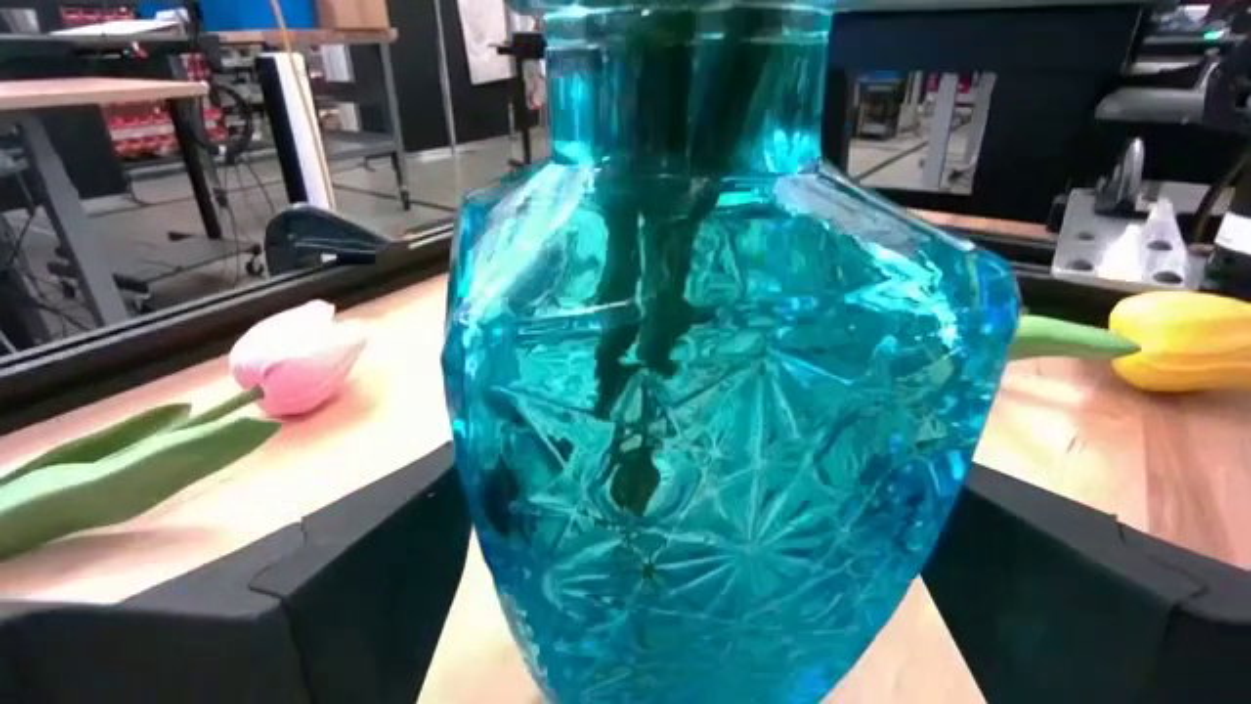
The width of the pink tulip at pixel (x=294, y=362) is 4 centimetres.
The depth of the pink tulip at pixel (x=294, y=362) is 21 centimetres.
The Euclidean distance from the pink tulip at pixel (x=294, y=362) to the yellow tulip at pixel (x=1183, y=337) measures 30 centimetres.
